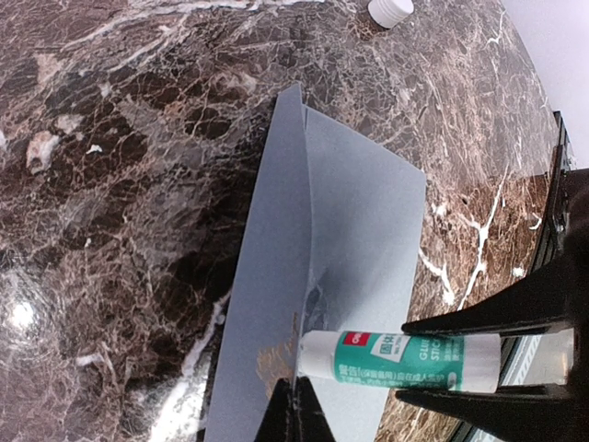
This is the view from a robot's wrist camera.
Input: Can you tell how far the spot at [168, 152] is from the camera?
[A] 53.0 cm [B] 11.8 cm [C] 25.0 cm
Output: [B]
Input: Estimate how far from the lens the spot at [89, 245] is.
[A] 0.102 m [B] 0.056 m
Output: [A]
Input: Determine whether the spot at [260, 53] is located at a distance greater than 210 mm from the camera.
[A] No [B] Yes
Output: [A]
